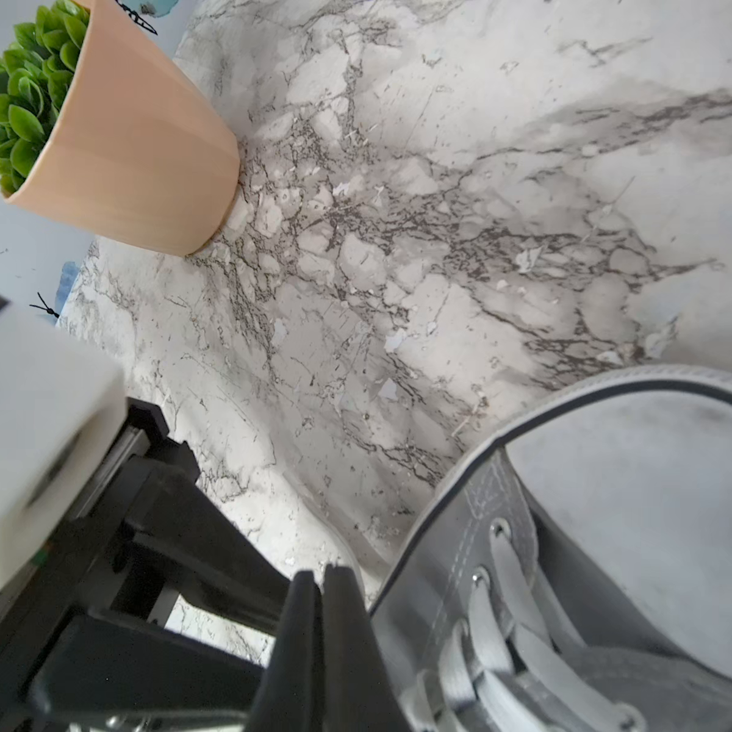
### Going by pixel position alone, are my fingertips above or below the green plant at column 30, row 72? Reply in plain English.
In the picture, the fingertips are below the green plant at column 30, row 72.

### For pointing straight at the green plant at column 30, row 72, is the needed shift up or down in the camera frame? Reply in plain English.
For the jaws to point directly at the green plant at column 30, row 72, the camera frame direction is up.

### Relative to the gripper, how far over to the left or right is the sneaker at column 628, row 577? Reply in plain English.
Lining my fingers up with the sneaker at column 628, row 577 takes a sideways move of 7.6cm to the right.

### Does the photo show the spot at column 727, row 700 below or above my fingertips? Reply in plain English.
The spot at column 727, row 700 appears below the fingertips in the photo.

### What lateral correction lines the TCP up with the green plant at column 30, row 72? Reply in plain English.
Relative to the jaws, the side-to-side position of the green plant at column 30, row 72 is 17.5cm to the left.

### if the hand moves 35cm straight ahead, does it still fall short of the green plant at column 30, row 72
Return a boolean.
false

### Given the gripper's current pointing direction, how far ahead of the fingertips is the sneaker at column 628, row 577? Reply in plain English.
The fingertips would draw even with the sneaker at column 628, row 577 after a forward move of 0.5cm.

